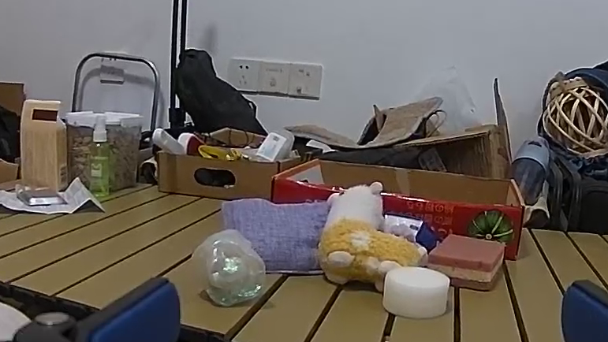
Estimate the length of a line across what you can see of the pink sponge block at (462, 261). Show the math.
Actual size ≈ 7.6 cm
Edge pixels: (429, 256), (500, 268)
Apparent size = sqrt((500 - 429)^2 + (268 - 256)^2) = 72 px
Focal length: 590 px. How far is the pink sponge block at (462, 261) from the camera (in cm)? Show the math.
Distance = focal length * actual size / apparent size = 590 * 7.6 / 72 = 62.3 cm
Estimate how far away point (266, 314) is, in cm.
49.3
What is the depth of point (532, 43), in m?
1.440
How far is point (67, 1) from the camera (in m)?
1.596
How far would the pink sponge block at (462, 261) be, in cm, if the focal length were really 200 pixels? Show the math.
Distance = focal length * actual size / apparent size = 200 * 7.6 / 72 = 21.1 cm
